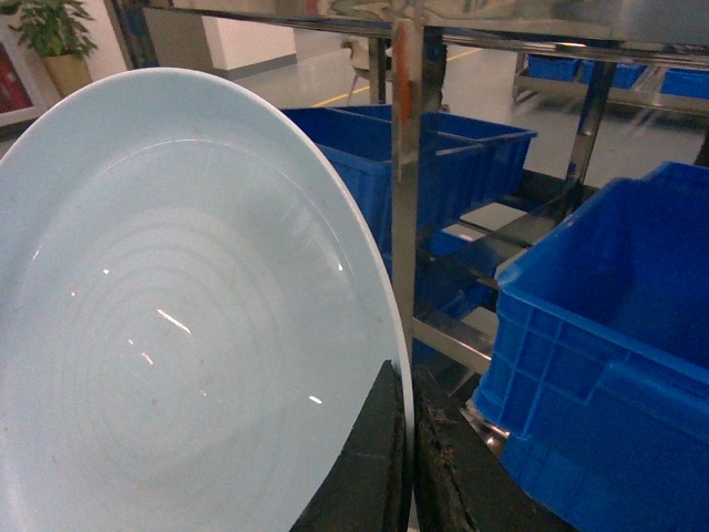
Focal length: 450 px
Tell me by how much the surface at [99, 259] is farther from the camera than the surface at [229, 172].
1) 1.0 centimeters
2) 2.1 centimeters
2) 2.1 centimeters
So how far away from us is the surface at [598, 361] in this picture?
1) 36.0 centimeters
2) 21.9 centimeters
1) 36.0 centimeters
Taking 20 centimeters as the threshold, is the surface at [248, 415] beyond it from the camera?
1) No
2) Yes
1) No
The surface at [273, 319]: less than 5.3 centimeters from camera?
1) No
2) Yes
1) No
